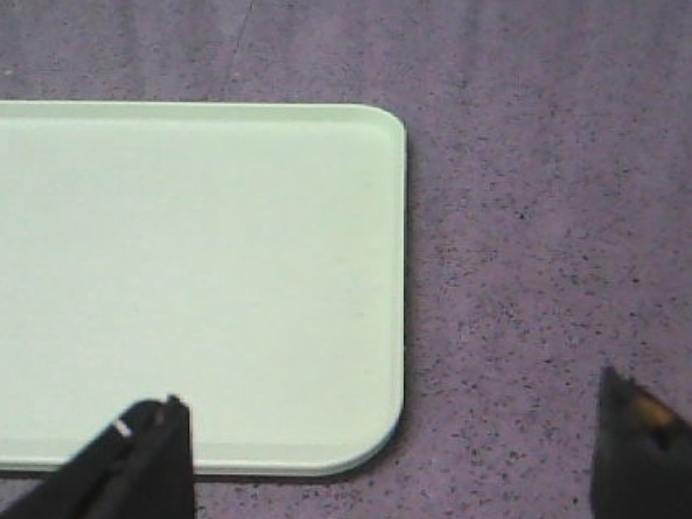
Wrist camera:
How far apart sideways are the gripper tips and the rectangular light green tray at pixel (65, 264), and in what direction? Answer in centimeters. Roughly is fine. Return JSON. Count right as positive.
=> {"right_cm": -16}
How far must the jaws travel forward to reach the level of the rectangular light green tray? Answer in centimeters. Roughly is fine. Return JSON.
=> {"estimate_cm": 28}
